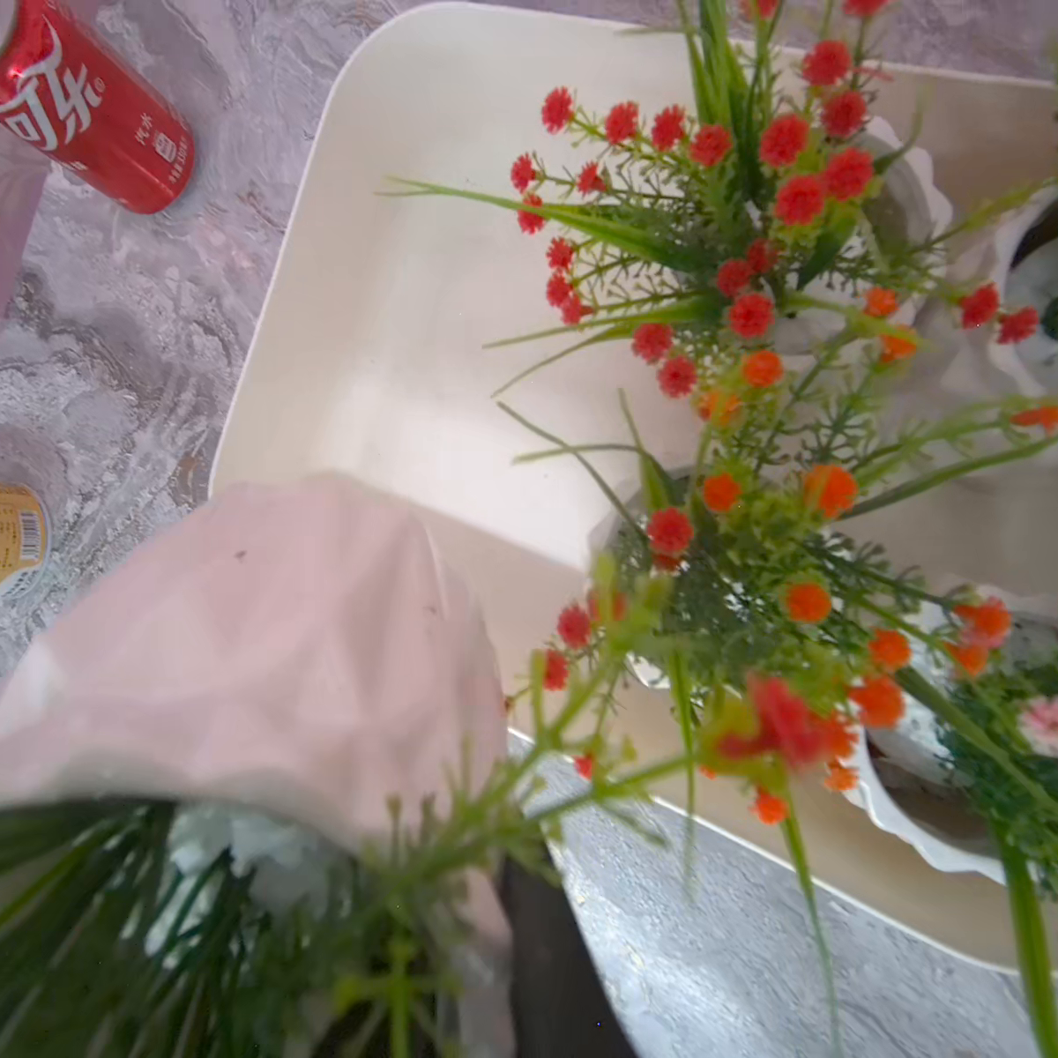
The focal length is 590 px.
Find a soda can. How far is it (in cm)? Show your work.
Position in the image: (38, 71)
Endpoints: (21, 138), (104, 47)
Apparent size = sqrt((104 - 21)^2 + (138 - 47)^2) = 123 px
True size ≈ 6.0 cm
Distance from the camera = focal length * true size / apparent size = 590 * 6.0 / 123 = 28.8 cm
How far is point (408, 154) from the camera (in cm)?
31.6
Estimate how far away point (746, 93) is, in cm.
14.0
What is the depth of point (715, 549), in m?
0.141
